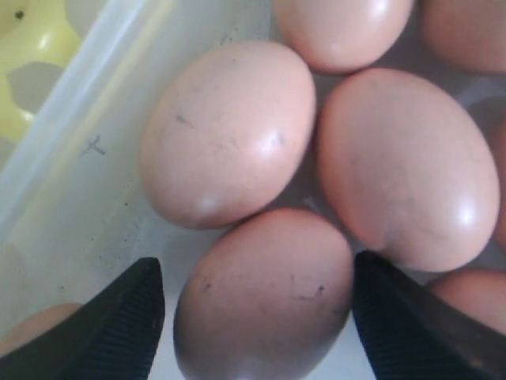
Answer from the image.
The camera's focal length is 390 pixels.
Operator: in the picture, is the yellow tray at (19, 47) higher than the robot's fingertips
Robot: Yes
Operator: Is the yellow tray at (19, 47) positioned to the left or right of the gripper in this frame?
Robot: Left
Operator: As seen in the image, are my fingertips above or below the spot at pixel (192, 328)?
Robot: Above
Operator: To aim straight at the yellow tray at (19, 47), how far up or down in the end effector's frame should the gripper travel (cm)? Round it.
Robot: Up: 7 centimeters
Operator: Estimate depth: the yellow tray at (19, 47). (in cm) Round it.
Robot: 10 centimeters
